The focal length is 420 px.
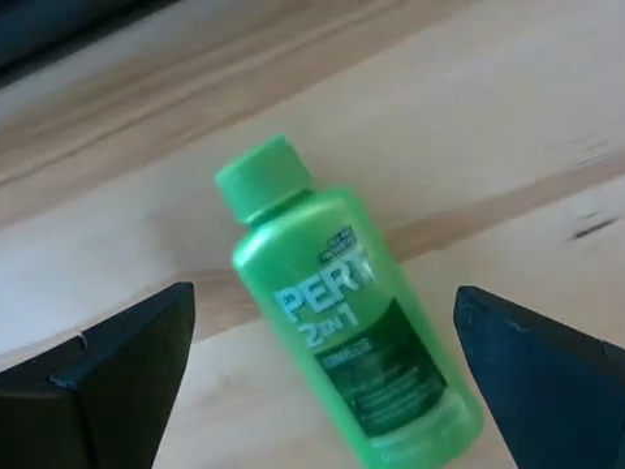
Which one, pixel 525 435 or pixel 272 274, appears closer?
pixel 525 435

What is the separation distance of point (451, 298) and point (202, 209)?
0.261ft

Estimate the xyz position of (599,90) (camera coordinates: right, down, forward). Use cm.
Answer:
(7.9, -4.0, 12.1)

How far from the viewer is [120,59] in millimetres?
117

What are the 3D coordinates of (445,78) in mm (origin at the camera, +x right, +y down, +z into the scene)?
(37, -43, 120)

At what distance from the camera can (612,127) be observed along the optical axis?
0.403 ft

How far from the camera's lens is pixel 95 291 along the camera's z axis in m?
0.13

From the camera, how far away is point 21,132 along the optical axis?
0.12 meters

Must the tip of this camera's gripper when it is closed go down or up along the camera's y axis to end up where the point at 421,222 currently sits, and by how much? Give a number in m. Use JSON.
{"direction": "up", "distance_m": 0.024}

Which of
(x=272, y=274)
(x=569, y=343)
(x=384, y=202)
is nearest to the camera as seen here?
(x=569, y=343)

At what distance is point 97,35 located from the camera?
4.54 inches

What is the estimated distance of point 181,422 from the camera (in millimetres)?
135

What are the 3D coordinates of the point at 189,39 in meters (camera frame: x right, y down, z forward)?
(-0.035, -0.055, 0.117)

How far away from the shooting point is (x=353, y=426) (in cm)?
11.3

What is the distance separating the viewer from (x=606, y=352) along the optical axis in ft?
0.24

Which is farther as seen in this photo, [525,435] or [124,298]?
[124,298]

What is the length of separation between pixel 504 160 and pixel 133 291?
0.384ft

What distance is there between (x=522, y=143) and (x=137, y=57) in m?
0.11

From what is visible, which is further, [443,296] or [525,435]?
[443,296]

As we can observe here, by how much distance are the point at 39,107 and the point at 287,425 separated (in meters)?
0.12

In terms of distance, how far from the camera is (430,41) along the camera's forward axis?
0.388ft

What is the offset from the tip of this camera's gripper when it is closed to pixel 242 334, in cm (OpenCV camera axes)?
(-2.5, 1.1, 2.1)

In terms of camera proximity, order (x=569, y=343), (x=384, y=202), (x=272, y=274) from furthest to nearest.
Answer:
(x=384, y=202)
(x=272, y=274)
(x=569, y=343)

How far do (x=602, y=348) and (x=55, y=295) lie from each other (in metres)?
0.14

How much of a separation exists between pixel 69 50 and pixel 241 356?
0.339 ft

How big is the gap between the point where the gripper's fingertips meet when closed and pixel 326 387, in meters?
0.02

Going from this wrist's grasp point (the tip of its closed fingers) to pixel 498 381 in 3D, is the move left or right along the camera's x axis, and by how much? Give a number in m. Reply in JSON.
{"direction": "right", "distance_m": 0.035}
